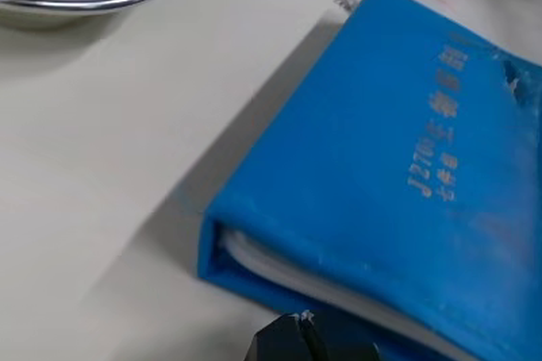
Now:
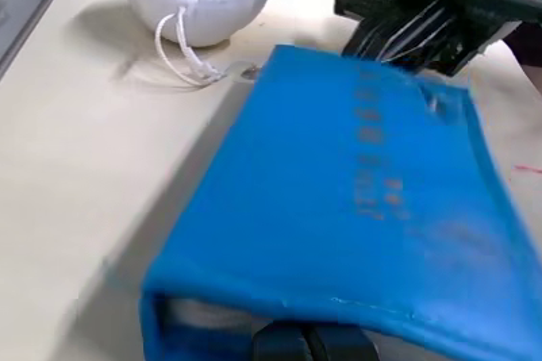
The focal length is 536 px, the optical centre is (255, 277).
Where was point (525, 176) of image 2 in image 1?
out of view
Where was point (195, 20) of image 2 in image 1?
out of view
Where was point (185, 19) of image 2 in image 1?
out of view
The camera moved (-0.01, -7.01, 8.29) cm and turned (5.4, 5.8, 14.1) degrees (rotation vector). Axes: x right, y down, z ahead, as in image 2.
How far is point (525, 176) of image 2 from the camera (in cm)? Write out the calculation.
Same point in image 1: out of view, so can't triangulate
Estimated depth ≈ 22.2 cm
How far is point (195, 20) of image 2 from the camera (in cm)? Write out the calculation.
Same point in image 1: out of view, so can't triangulate
Estimated depth ≈ 23.1 cm
